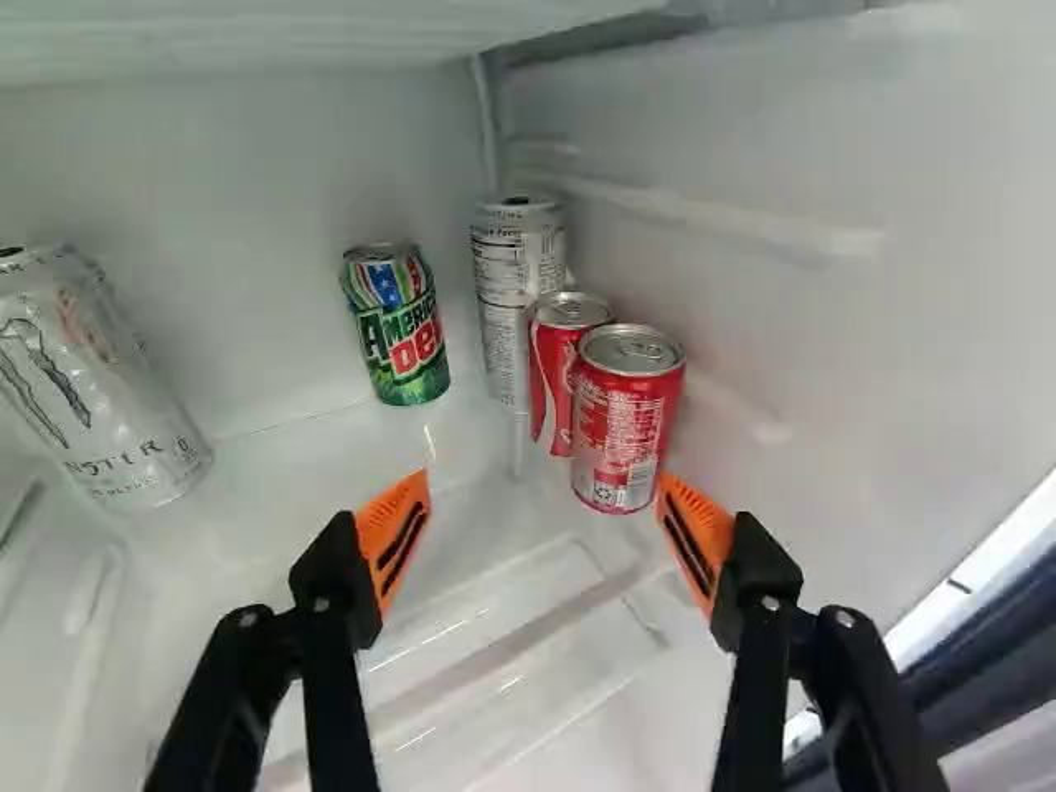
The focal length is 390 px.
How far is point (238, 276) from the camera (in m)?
0.269
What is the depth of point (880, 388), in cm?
14.3
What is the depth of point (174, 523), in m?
0.315
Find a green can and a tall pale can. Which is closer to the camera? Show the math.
Green can: at (398, 329), depth ≈ 28.7 cm
Tall pale can: at (507, 274), depth ≈ 25.4 cm
Depths: 25.4 < 28.7
Answer: tall pale can
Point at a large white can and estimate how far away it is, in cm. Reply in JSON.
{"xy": [104, 388], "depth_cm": 20.3}
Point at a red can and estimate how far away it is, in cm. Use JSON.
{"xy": [626, 423], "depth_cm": 19.8}
